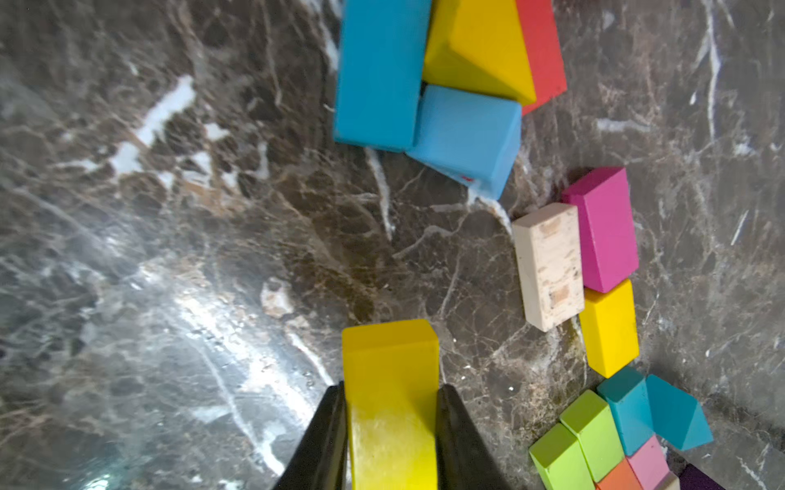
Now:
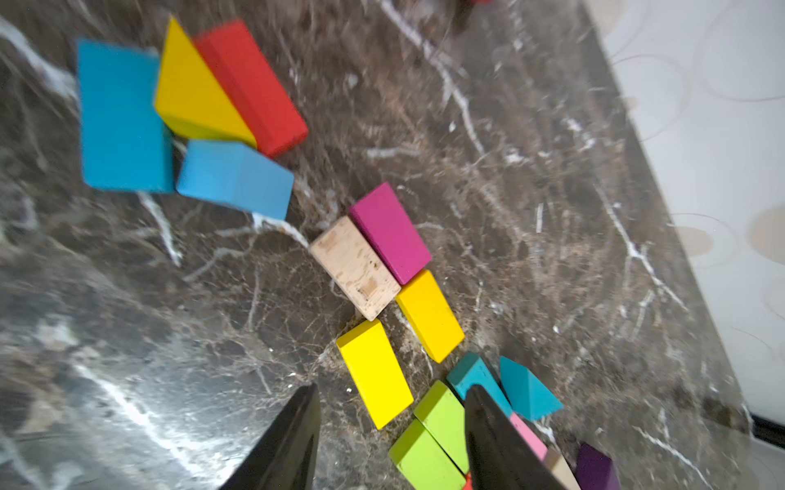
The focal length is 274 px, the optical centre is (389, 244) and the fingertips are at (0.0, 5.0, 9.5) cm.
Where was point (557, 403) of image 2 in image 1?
[709, 435]
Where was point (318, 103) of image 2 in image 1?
[564, 50]
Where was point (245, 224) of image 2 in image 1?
[459, 200]
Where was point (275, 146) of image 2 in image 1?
[530, 107]
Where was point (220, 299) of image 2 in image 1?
[421, 282]
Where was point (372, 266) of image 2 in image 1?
[573, 273]
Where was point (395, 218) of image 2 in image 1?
[619, 213]
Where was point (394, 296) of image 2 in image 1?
[577, 312]
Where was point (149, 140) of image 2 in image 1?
[408, 85]
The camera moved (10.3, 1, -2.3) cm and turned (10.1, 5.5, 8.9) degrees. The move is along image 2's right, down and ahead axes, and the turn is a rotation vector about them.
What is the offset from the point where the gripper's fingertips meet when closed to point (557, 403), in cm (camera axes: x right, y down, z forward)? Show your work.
Same point in image 1: (709, 435)
Lens distortion: small
With the camera's turn undone = (709, 435) rotated by (-10.1, -5.5, -8.9) degrees = (716, 435)
Parallax in x = 716 - 557 = 159 px
Pixels from centre = 716 - 389 = 327 px
Depth = (focal length * move right - pixels from centre * move ahead) / parallax = (274 * 10.3 - 327 * (-2.3)) / 159 = (2822.2 - (-752.1)) / 159 = 3574.3 / 159 = 22.5 cm
Right of the camera ~ 13.9 cm
Down from the camera ~ 12.2 cm
Offset = (right, down, depth) - fingertips = (13.9, 12.2, 22.5) - (0.0, 5.0, 9.5) = (13.9, 7.2, 13.0) cm
Between the fingers? no
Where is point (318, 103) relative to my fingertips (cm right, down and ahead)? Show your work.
Same point in image 1: (564, 50)
Lens distortion: small
With the camera's turn undone = (564, 50) rotated by (-10.1, -5.5, -8.9) degrees = (490, 103)
Parallax in x = 490 - 318 = 172 px
Pixels from centre = 490 - 389 = 101 px
Depth = (focal length * move right - pixels from centre * move ahead) / parallax = (274 * 10.3 - 101 * (-2.3)) / 172 = (2822.2 - (-232.3)) / 172 = 3054.5 / 172 = 17.8 cm
Right of the camera ~ -4.6 cm
Down from the camera ~ -8.5 cm
Offset = (right, down, depth) - fingertips = (-4.6, -8.5, 17.8) - (0.0, 5.0, 9.5) = (-4.6, -13.5, 8.3) cm
Between the fingers? no
